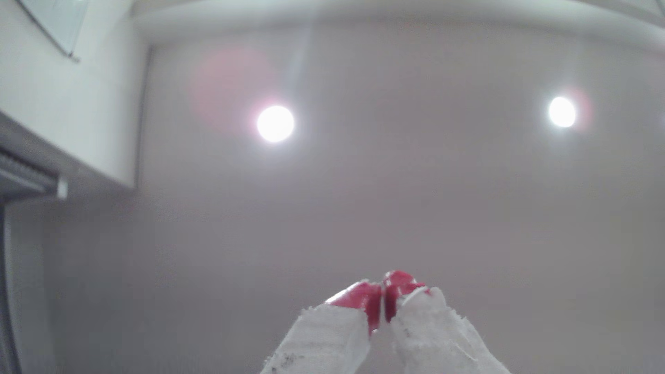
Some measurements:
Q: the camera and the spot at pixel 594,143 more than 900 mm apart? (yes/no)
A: No.
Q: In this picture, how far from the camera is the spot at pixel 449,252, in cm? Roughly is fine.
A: ~58 cm.
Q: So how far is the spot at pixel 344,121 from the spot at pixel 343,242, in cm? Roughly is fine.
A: ~17 cm.
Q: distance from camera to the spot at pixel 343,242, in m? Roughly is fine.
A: ~0.59 m.
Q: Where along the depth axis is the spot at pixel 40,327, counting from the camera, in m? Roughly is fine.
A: ~0.59 m.
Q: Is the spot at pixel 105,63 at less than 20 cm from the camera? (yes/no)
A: No.
